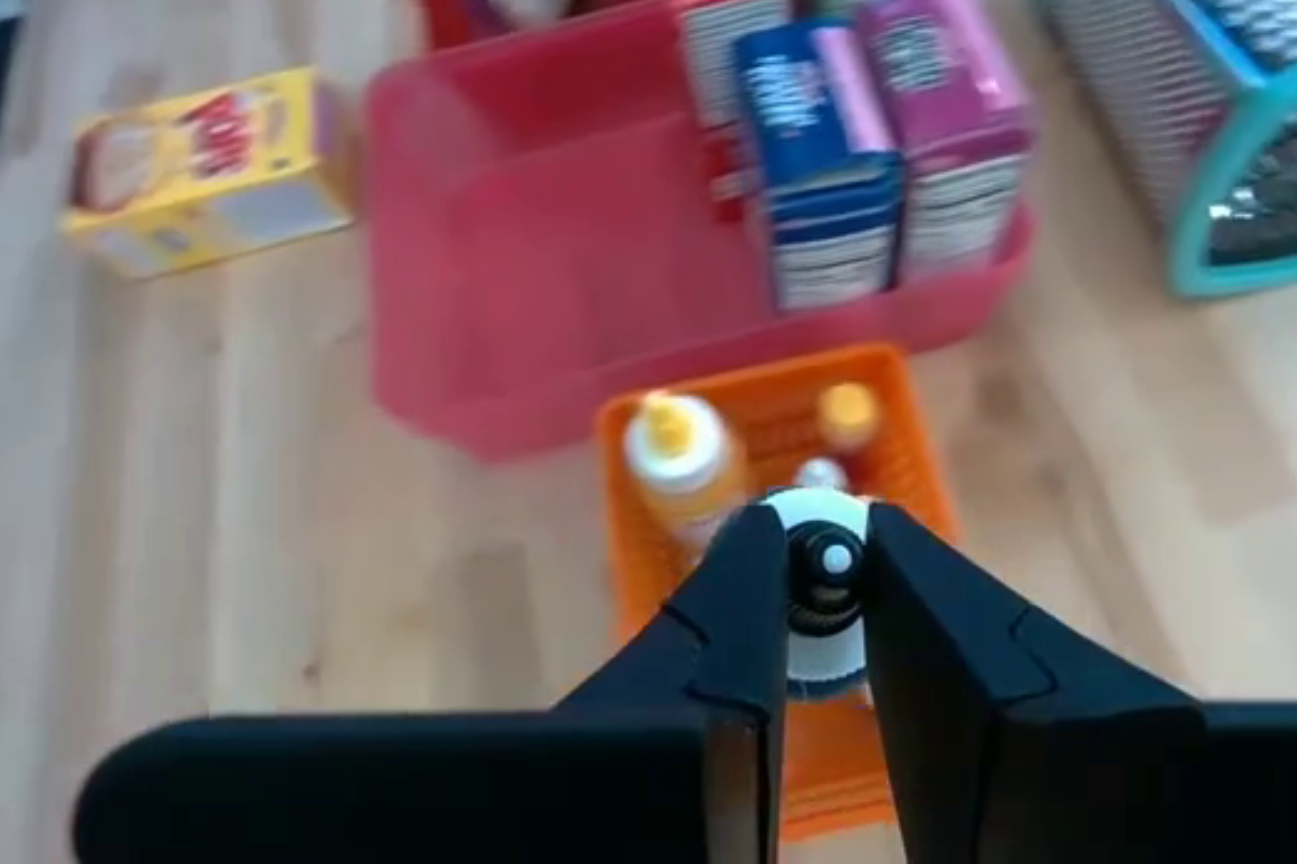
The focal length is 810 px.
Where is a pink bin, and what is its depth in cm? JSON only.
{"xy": [571, 292], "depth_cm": 38.4}
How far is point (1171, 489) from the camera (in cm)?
31.9
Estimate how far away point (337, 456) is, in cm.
35.9
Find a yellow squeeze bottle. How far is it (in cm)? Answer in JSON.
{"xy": [680, 449], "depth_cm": 23.5}
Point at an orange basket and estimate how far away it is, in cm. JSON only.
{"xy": [763, 394], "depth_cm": 30.1}
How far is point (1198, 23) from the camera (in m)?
0.29
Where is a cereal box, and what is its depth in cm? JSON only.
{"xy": [210, 178], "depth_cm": 37.9}
